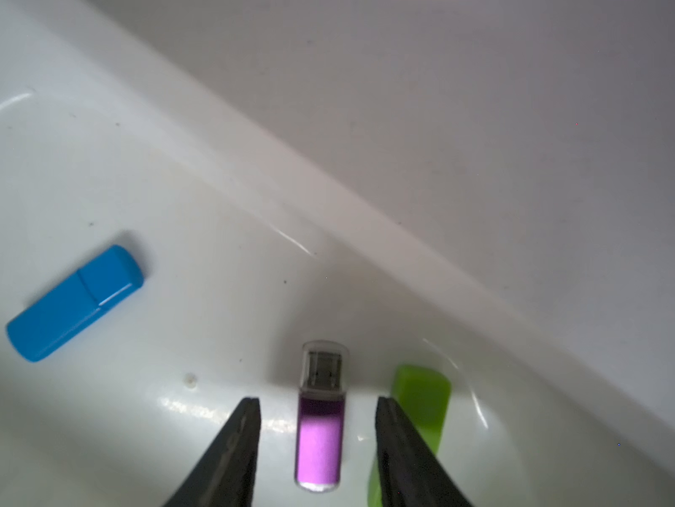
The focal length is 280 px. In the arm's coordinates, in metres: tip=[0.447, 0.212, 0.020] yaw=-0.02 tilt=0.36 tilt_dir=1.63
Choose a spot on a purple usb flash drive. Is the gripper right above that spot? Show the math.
Purple usb flash drive: at (319, 439)
Going straight down, the gripper lands at: (311, 401)
Gap right in the picture ≈ 0.002 m
Gap up in the picture ≈ -0.013 m
Picture right, in the arm's axes = (cos(yaw), sin(yaw)) = (cos(-0.02), sin(-0.02)) = (1.000, -0.020)
Picture up, in the arm's axes = (-sin(yaw), cos(yaw)) = (0.020, 1.000)
Move = gap right * picture right + gap up * picture up = 0.002 * (1.000, -0.020) + (-0.013) * (0.020, 1.000) = (0.002, -0.013) m
New position = tip + move = (0.447, 0.212) + (0.002, -0.013) = (0.449, 0.199) m
Distance to move = sqrt(0.002^2 + (-0.013)^2) = 0.013 m
Lined up (within 0.02 m)? 0.013 < 0.02, so yes
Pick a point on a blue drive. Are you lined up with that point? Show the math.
Blue drive: at (76, 303)
Going straight down, the gripper lands at: (311, 401)
Gap right in the picture ≈ -0.086 m
Gap up in the picture ≈ 0.032 m
Picture right, in the arm's axes = (cos(yaw), sin(yaw)) = (cos(-0.02), sin(-0.02)) = (1.000, -0.020)
Picture up, in the arm's axes = (-sin(yaw), cos(yaw)) = (0.020, 1.000)
Move = gap right * picture right + gap up * picture up = -0.086 * (1.000, -0.020) + 0.032 * (0.020, 1.000) = (-0.085, 0.034) m
New position = tip + move = (0.447, 0.212) + (-0.085, 0.034) = (0.362, 0.246) m
Distance to move = sqrt((-0.085)^2 + 0.034^2) = 0.092 m
Lined up (within 0.02 m)? 0.092 >= 0.02, so no
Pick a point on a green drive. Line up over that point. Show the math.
Green drive: at (422, 404)
Going straight down, the gripper lands at: (311, 401)
Gap right in the picture ≈ 0.039 m
Gap up in the picture ≈ 0.000 m
Picture right, in the arm's axes = (cos(yaw), sin(yaw)) = (cos(-0.02), sin(-0.02)) = (1.000, -0.020)
Picture up, in the arm's axes = (-sin(yaw), cos(yaw)) = (0.020, 1.000)
Move = gap right * picture right + gap up * picture up = 0.039 * (1.000, -0.020) + 0.000 * (0.020, 1.000) = (0.039, -0.001) m
New position = tip + move = (0.447, 0.212) + (0.039, -0.001) = (0.486, 0.211) m
Distance to move = sqrt(0.039^2 + (-0.001)^2) = 0.039 m
Lined up to begin with (within 0.02 m)? 0.039 >= 0.02, so no
